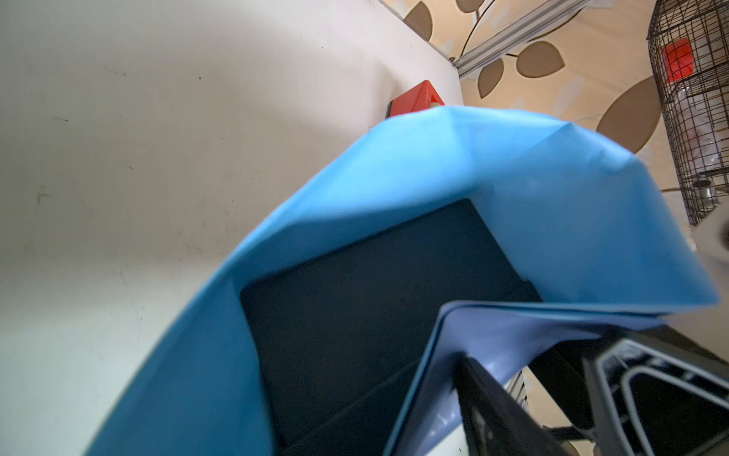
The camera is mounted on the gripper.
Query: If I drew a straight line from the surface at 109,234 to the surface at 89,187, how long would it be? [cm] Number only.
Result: 2.8
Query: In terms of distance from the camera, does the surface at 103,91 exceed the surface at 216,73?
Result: No.
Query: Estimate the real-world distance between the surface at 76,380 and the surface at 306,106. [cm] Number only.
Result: 26.3
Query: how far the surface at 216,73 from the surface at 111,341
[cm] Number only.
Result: 19.7
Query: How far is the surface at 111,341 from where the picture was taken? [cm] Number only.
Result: 14.8
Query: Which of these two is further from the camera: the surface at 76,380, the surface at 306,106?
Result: surface at 306,106
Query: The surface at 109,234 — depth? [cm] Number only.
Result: 15.4
